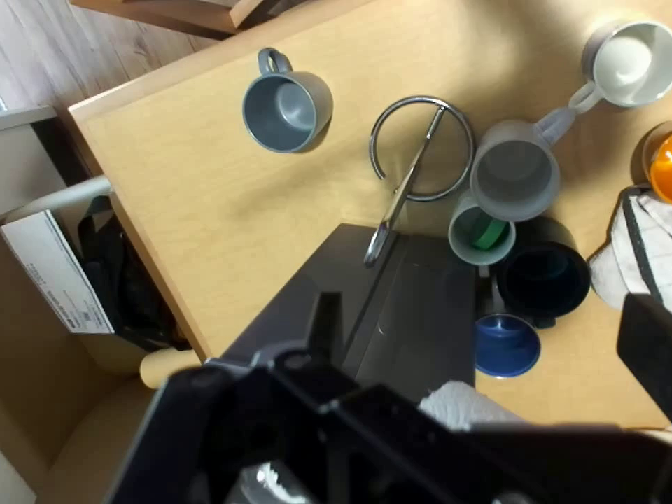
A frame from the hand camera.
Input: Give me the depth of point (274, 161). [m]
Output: 0.715m
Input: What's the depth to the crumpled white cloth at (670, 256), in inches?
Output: 22.5in
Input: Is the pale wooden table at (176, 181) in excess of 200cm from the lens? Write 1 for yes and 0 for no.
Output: 0
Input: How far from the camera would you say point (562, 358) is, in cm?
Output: 71.8cm
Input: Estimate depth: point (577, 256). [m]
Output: 0.569m
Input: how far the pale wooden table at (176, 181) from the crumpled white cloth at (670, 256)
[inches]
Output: 26.1in
